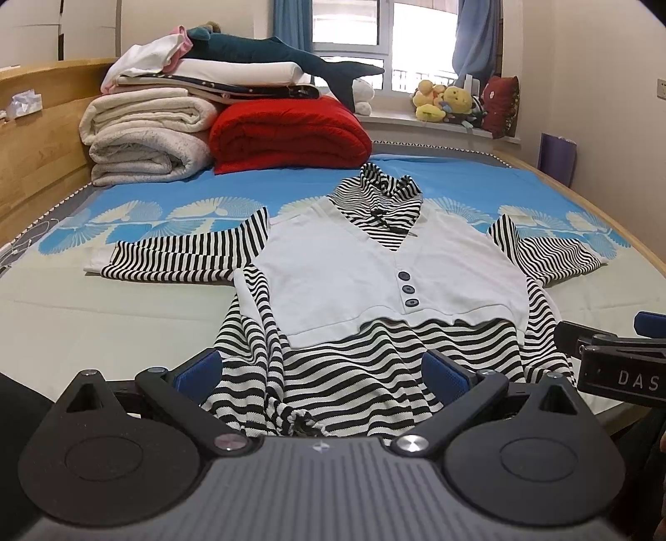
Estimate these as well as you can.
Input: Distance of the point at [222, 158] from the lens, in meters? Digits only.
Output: 0.995
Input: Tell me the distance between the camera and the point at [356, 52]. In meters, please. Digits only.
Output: 1.844
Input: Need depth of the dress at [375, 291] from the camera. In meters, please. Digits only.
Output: 0.451
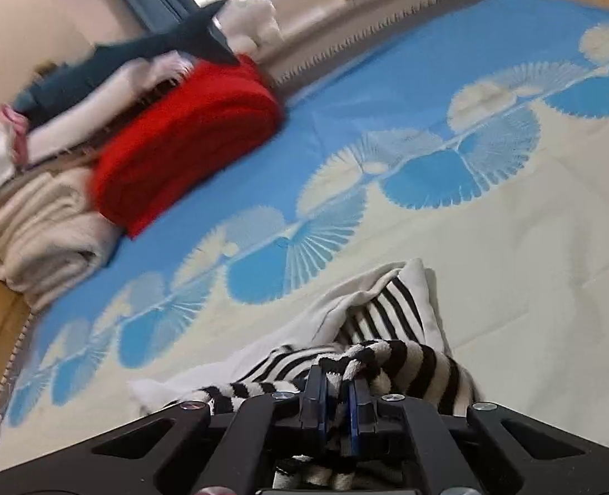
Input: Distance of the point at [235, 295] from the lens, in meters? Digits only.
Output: 0.636
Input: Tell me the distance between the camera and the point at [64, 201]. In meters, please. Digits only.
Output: 1.116
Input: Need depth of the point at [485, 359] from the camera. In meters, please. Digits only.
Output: 0.325
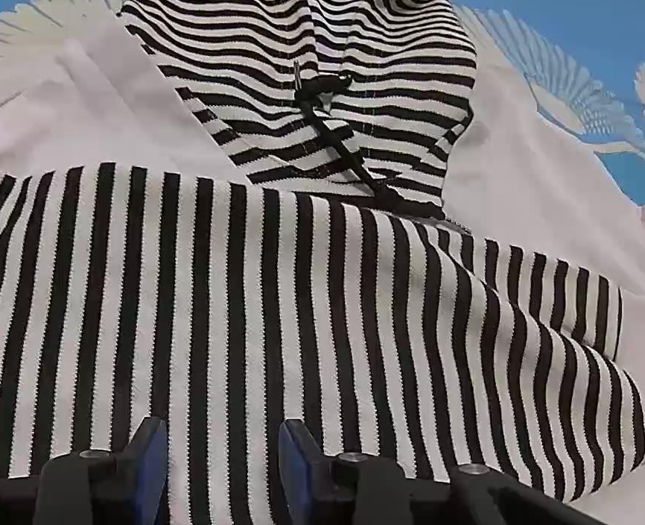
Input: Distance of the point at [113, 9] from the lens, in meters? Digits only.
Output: 0.344
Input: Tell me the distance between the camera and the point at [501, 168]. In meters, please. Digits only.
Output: 0.341
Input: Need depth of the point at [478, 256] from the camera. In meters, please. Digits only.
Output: 0.283
